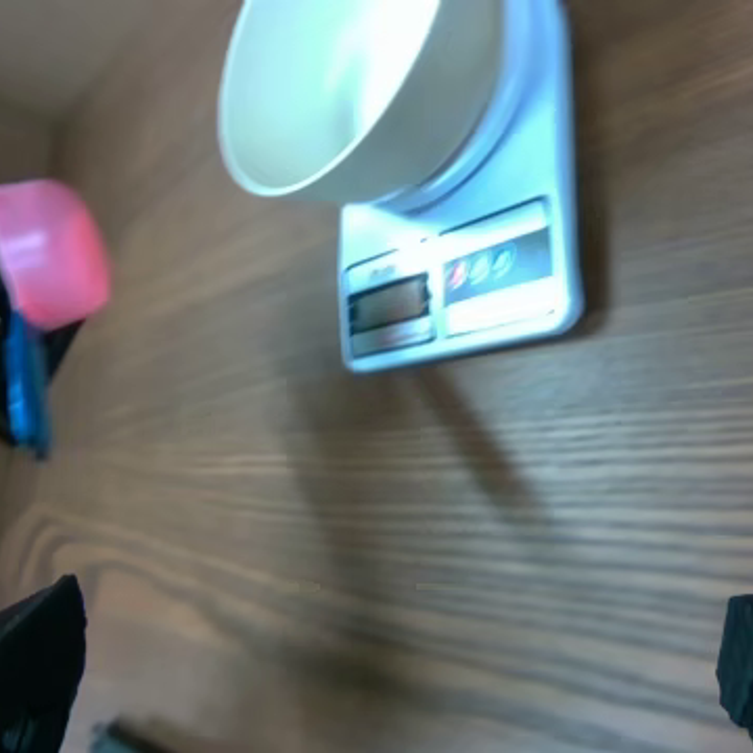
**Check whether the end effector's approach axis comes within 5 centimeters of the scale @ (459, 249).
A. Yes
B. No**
A

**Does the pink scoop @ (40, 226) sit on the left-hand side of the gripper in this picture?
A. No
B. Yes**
B

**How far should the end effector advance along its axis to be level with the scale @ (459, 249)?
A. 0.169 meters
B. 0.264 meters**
B

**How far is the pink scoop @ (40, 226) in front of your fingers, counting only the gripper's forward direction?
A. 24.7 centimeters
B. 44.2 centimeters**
A

